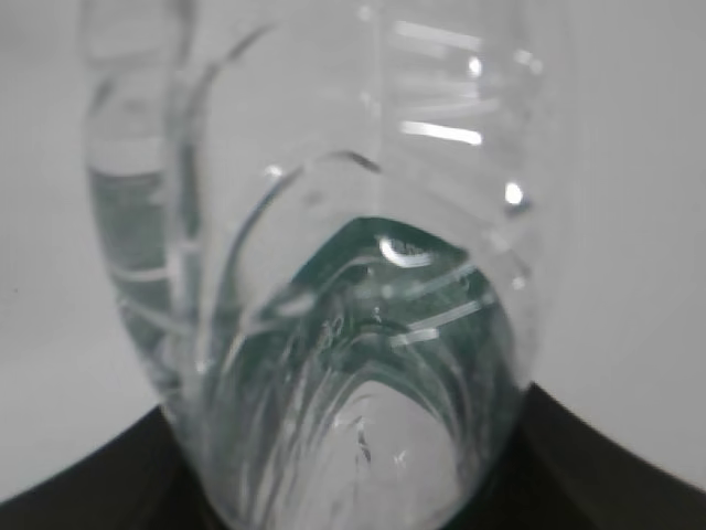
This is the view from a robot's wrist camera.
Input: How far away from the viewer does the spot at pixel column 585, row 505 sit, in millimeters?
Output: ~62 millimeters
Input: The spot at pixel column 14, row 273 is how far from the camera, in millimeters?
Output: ~268 millimeters
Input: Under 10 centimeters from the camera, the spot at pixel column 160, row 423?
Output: yes
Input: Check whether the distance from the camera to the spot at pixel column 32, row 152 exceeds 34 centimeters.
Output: no
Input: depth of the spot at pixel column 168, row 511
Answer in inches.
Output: ~3 inches
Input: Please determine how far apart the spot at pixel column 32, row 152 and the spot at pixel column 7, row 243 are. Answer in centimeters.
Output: ~5 centimeters
